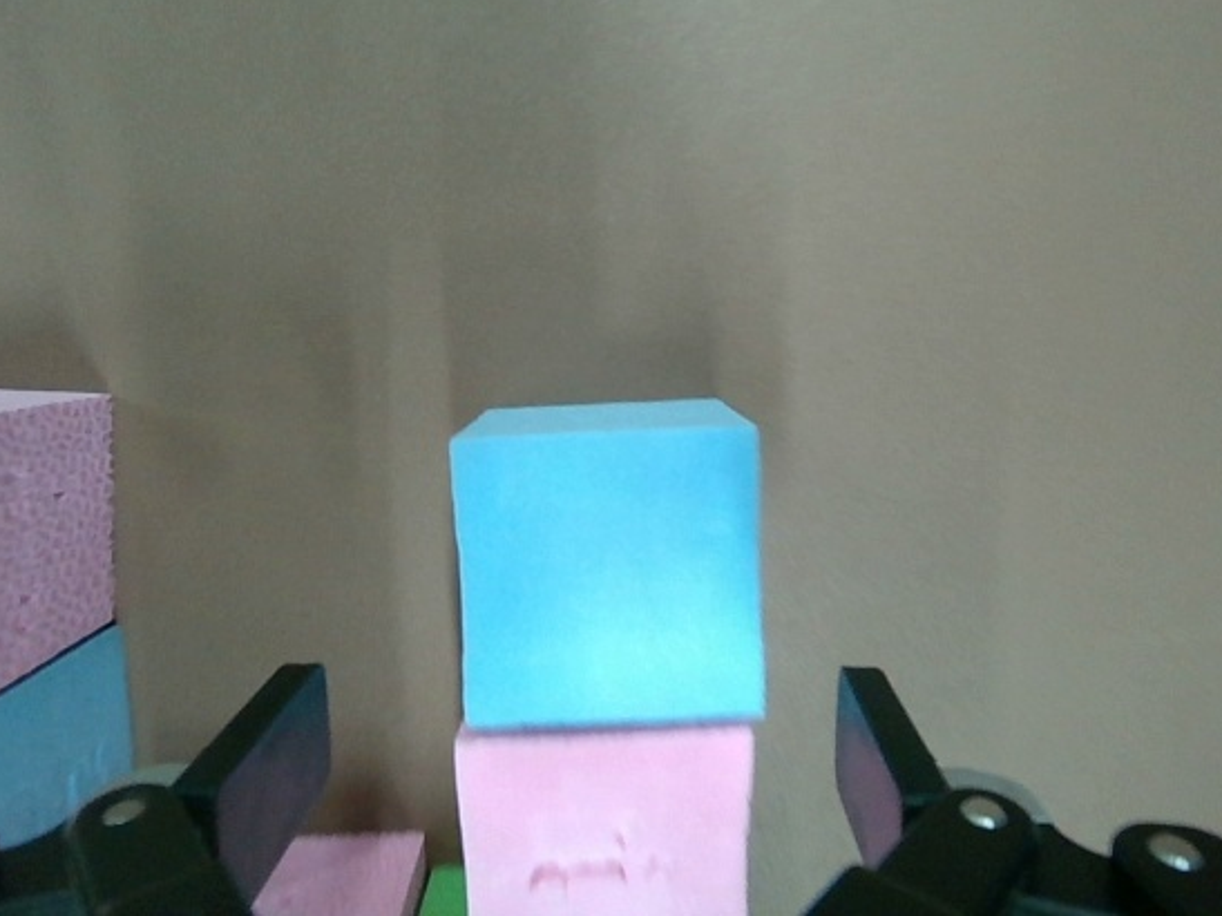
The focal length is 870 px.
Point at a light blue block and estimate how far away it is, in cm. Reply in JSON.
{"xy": [16, 765], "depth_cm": 18.4}
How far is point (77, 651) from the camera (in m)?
0.207
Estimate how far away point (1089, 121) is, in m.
0.226
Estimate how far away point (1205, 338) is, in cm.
23.2
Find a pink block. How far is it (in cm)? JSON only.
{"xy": [581, 821], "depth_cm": 16.9}
